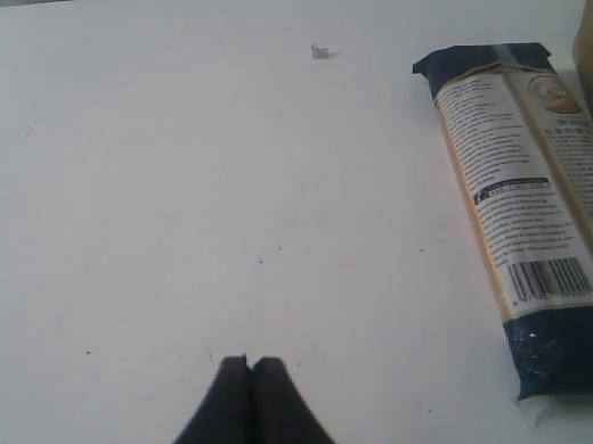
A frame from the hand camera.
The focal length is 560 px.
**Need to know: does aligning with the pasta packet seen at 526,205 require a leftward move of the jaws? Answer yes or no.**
No

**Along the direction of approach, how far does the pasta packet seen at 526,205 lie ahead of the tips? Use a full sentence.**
Projected onto the approach axis, the distance from the fingertips to the pasta packet seen at 526,205 comes to 8.0 inches.

